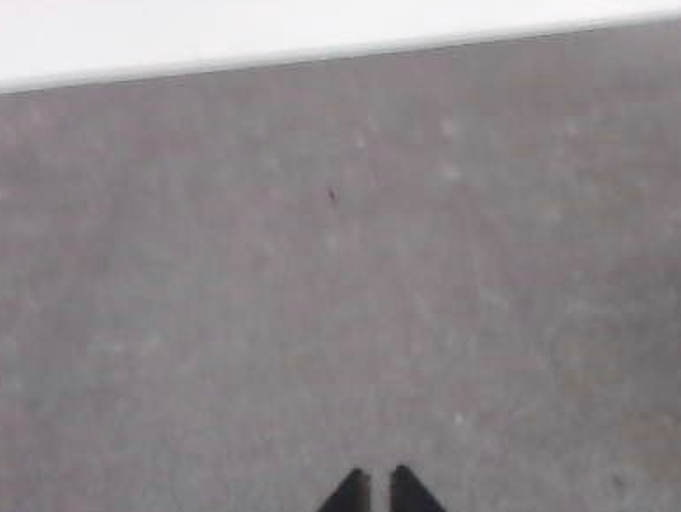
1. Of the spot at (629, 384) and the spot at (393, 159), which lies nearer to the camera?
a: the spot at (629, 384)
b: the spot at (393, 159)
a: the spot at (629, 384)
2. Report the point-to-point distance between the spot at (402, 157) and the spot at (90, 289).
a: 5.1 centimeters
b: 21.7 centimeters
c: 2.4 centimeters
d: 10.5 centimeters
b: 21.7 centimeters
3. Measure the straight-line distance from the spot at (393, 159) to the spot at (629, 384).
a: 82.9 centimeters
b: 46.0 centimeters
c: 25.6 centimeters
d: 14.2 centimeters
c: 25.6 centimeters
